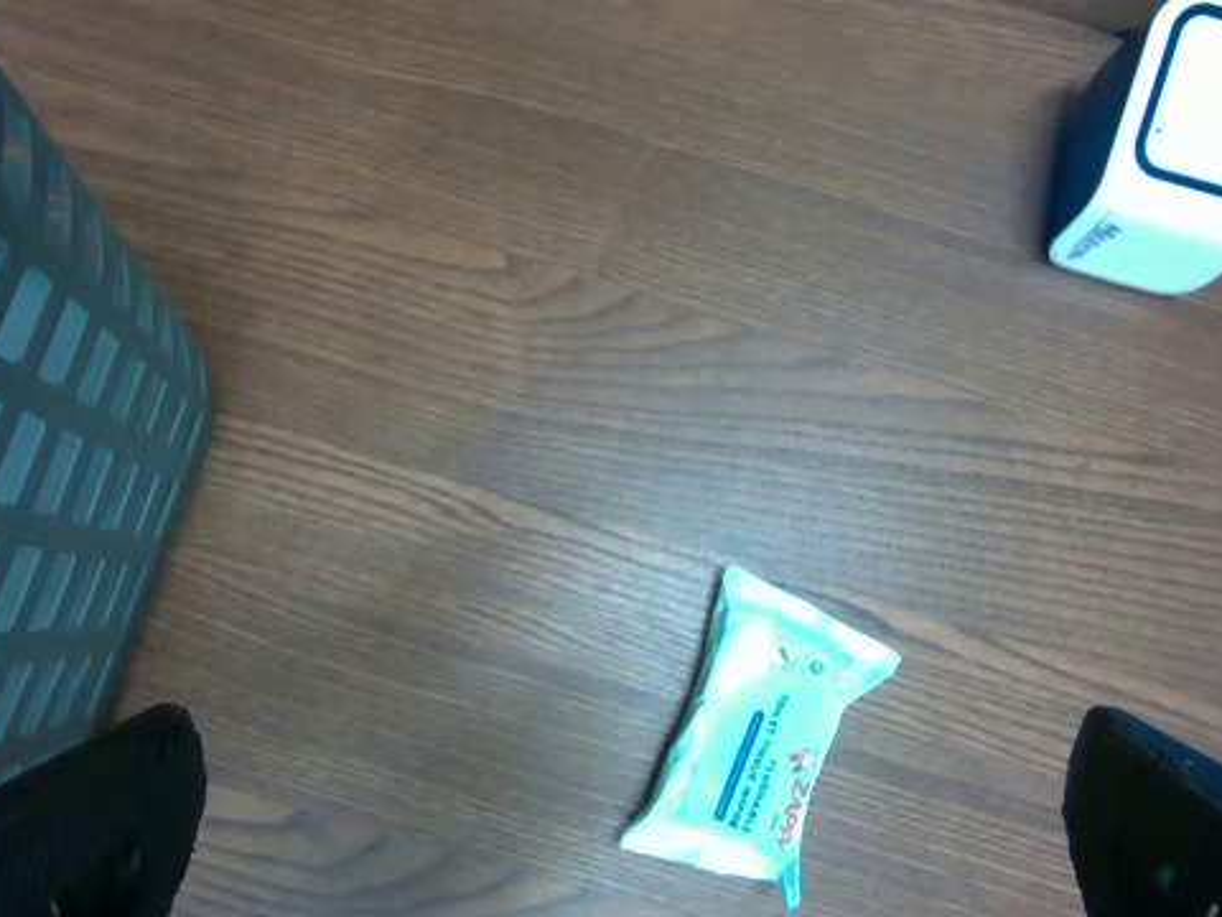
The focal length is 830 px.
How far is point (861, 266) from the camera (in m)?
0.447
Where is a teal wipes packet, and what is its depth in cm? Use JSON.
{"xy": [790, 663], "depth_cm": 37.3}
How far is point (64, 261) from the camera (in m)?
0.232
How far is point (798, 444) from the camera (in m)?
0.422
